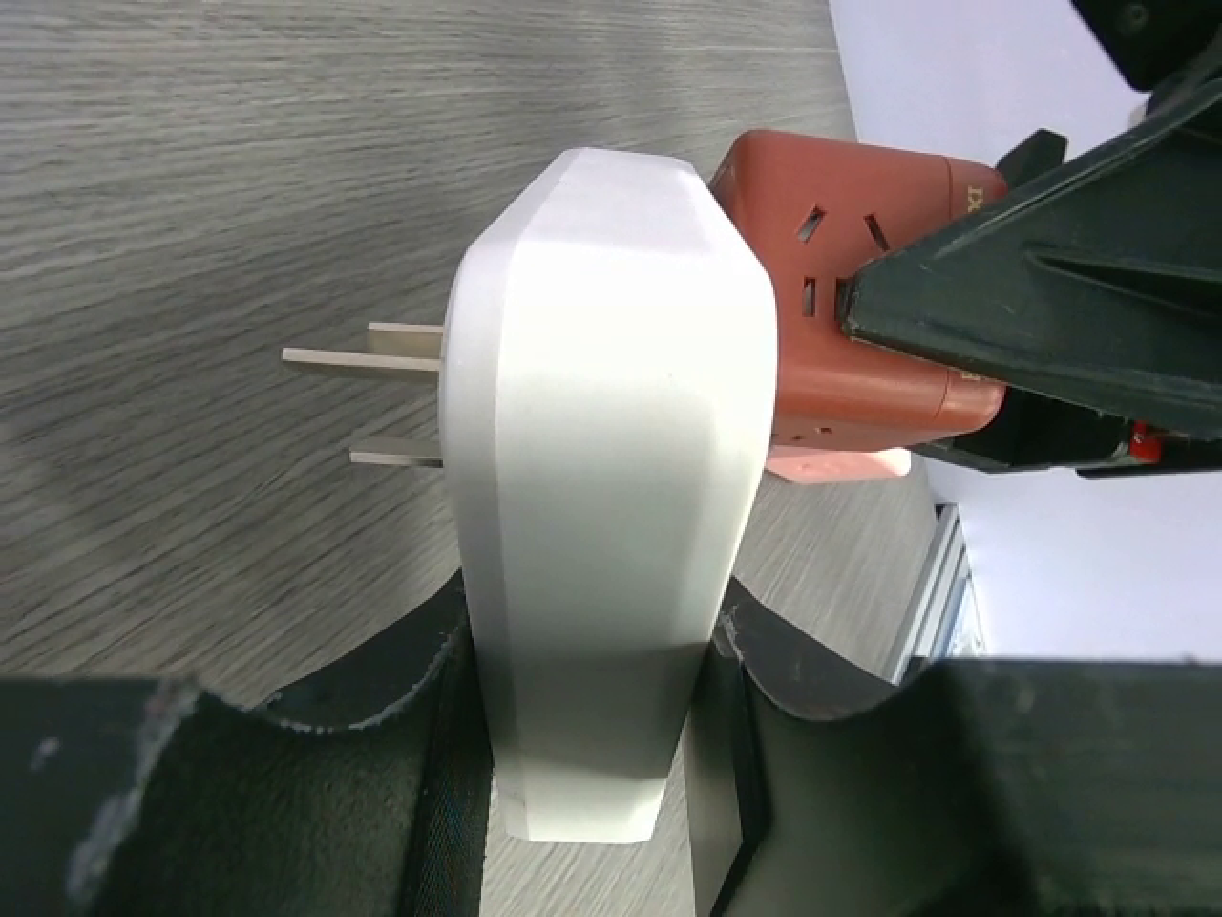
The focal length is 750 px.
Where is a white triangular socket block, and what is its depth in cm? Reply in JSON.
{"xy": [608, 362], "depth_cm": 6.9}
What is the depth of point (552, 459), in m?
0.071
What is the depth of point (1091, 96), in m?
0.503
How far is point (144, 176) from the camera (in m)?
0.144
